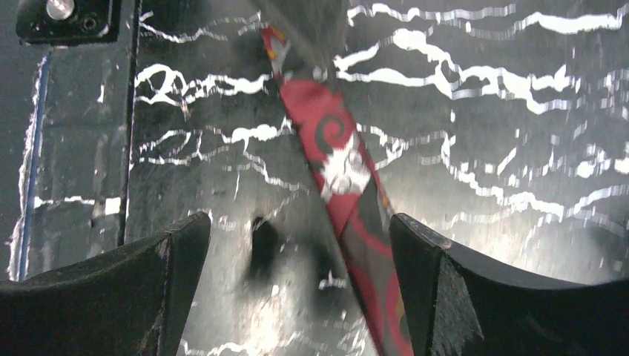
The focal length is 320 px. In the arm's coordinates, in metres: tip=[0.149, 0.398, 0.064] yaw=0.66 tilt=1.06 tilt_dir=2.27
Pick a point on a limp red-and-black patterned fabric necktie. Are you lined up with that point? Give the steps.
Limp red-and-black patterned fabric necktie: at (337, 156)
Spot straight below the gripper: (307, 224)
Error right in the image: about 0.018 m
Error up in the image: about 0.038 m
Image right, in the arm's axes = (cos(yaw), sin(yaw)) = (cos(0.66), sin(0.66)) = (0.790, 0.613)
Image up, in the arm's axes = (-sin(yaw), cos(yaw)) = (-0.613, 0.790)
Move = error right * image right + error up * image up = 0.018 * (0.790, 0.613) + 0.038 * (-0.613, 0.790) = (-0.009, 0.041) m
Target = tip + move = (0.149, 0.398) + (-0.009, 0.041) = (0.140, 0.439) m
Length of the move = sqrt((-0.009)^2 + 0.041^2) = 0.042 m
Lined up (within 0.02 m)? 0.042 >= 0.02, so no
